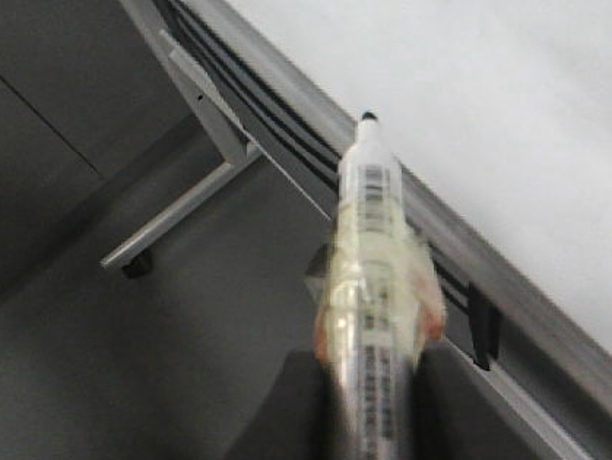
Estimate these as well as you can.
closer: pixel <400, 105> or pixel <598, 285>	pixel <598, 285>
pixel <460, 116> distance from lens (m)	0.280
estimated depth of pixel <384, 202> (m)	0.134
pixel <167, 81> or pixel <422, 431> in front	pixel <422, 431>
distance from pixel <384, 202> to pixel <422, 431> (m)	0.049
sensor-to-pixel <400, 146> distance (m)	0.313
